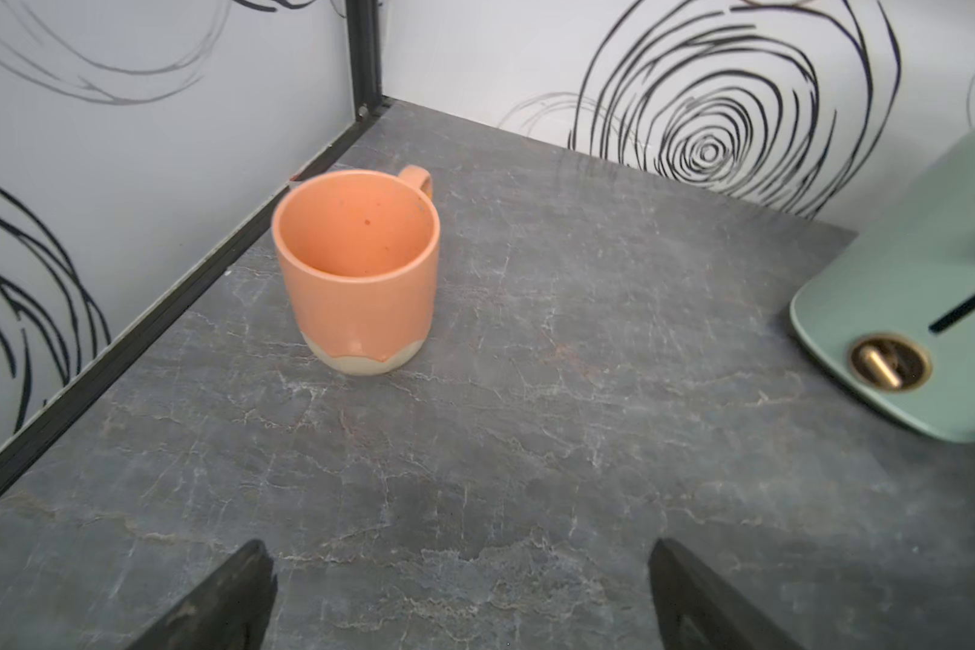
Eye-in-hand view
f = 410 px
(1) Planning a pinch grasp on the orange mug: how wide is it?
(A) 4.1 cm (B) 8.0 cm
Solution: B
